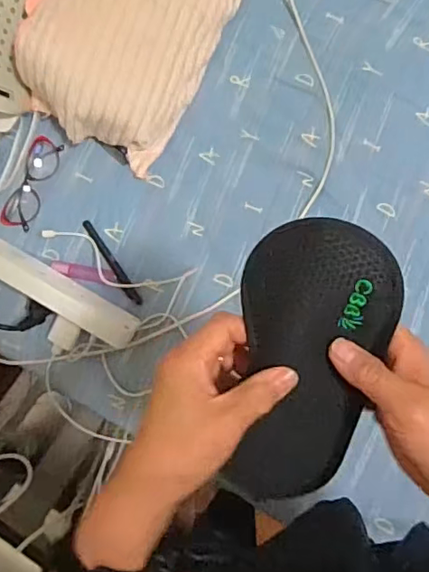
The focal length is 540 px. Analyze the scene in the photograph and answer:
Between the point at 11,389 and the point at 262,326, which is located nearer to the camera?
the point at 262,326

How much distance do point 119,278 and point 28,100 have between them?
0.922 ft

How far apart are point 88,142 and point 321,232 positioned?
0.524 meters

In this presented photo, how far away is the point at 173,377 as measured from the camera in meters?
0.327

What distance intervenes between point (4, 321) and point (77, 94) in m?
0.329

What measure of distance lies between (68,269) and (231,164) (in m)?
0.277

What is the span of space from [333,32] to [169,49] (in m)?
0.256

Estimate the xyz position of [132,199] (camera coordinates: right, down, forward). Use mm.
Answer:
(-117, -126, 758)

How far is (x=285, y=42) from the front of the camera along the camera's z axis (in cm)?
76.5

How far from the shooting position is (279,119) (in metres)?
0.770

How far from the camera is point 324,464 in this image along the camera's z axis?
0.380 m

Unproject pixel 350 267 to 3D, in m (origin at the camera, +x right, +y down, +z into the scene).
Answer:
(0.082, -0.012, 0.324)

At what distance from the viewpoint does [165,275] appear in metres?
0.758

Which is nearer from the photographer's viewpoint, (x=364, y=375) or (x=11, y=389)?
(x=364, y=375)

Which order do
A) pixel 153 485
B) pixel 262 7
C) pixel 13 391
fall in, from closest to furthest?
pixel 153 485, pixel 262 7, pixel 13 391

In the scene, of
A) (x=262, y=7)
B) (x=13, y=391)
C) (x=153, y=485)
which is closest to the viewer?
(x=153, y=485)

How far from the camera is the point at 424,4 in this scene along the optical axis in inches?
29.74

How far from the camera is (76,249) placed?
2.496 feet

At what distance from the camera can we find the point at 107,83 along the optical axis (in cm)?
67.3

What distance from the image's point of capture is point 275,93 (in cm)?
76.9

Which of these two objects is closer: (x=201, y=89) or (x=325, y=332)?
(x=325, y=332)

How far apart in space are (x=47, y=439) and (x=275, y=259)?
1.000 metres

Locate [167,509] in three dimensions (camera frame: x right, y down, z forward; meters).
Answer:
(-0.026, 0.123, 0.317)
